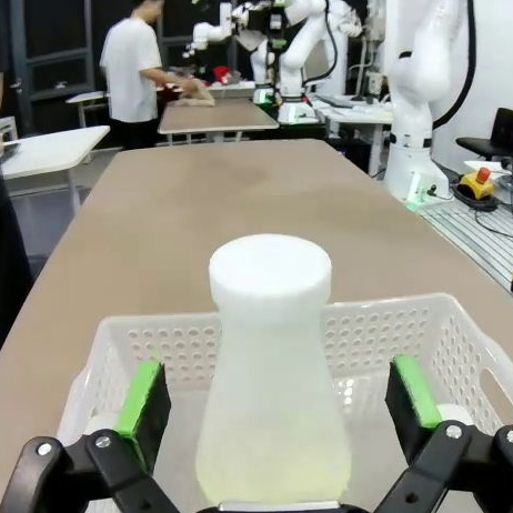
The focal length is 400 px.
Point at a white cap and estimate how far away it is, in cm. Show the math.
Location: (264, 277)
Edge pixels: (210, 277), (330, 277)
Size in pixels = 330 - 210 = 120 px
Real size ~ 4.6 cm
Depth = focal length * real size / size in pixels = 400 * 4.6 / 120 = 15.3 cm
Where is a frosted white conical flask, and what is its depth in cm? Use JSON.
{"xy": [274, 446], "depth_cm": 16.9}
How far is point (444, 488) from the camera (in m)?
0.074
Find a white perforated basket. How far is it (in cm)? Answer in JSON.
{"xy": [470, 372], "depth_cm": 27.5}
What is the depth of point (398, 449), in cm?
26.3
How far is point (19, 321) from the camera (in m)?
0.383
